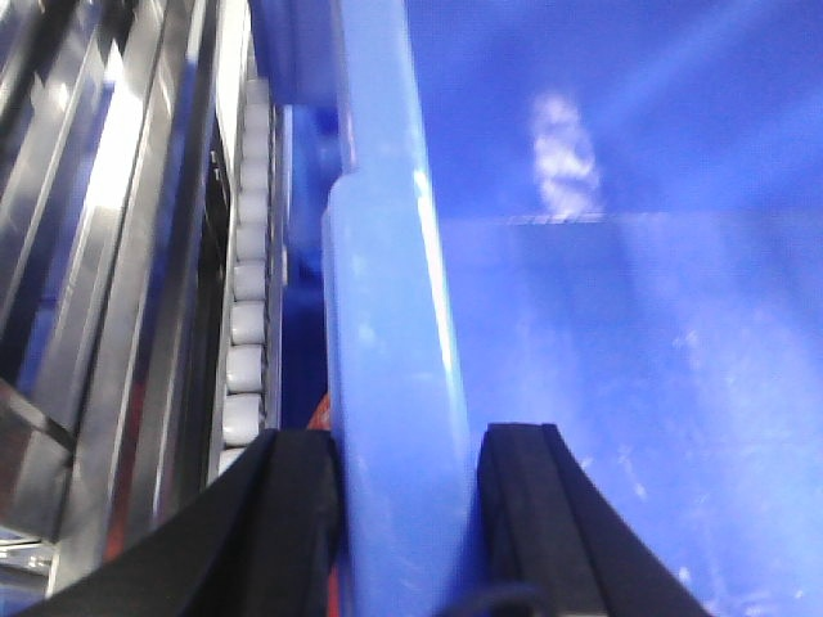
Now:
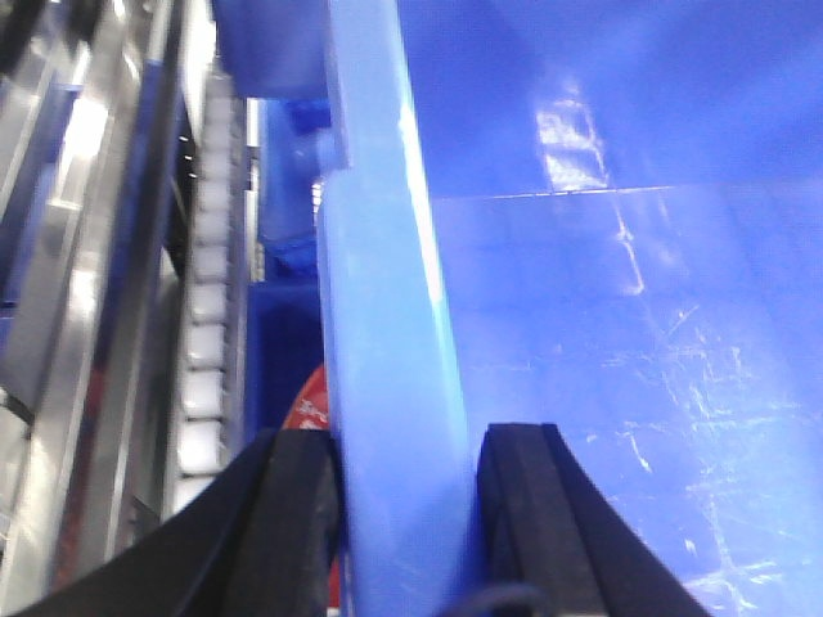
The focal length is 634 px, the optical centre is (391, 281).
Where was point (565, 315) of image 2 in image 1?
[610, 334]
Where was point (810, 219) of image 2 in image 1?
out of view
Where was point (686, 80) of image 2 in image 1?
[749, 99]
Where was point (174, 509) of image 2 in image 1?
hidden
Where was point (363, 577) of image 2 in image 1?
moved
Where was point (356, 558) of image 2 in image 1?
moved
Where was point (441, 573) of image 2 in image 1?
moved
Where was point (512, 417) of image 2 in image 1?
hidden
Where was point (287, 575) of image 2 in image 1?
on the gripper
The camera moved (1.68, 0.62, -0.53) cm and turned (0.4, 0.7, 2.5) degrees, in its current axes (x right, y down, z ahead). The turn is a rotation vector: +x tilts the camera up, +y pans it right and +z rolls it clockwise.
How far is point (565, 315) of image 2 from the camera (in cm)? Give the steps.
Match in image 1: (610, 334)
Lens distortion: small
Corrected for the turn = (610, 334) rotated by (-0.4, -0.7, -2.5) degrees = (604, 329)
Shift in x = 604 - 565 = 39 px
Pixels from centre = 604 - 391 = 213 px
Depth = (focal length * move right - pixels from centre * move ahead) / shift = (634 * 1.68 - 213 * (-0.53)) / 39 = (1065.12 - (-112.89)) / 39 = 1178.01 / 39 = 30.2 cm
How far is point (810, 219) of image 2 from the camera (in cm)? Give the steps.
Match in image 1: out of view, so can't triangulate
Estimated depth ≈ 33.1 cm
